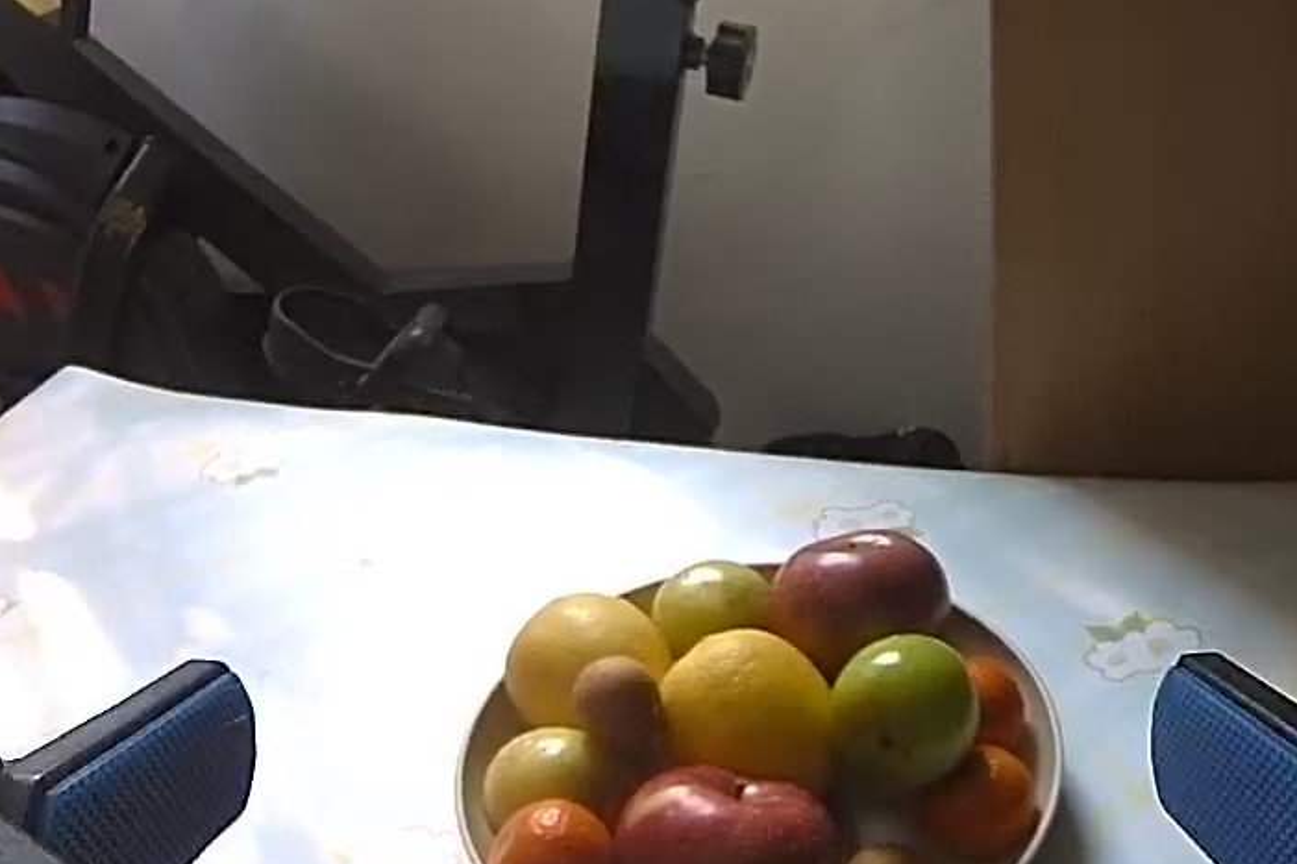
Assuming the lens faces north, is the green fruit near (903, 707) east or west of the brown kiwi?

east

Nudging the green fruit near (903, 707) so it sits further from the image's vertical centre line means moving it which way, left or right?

right

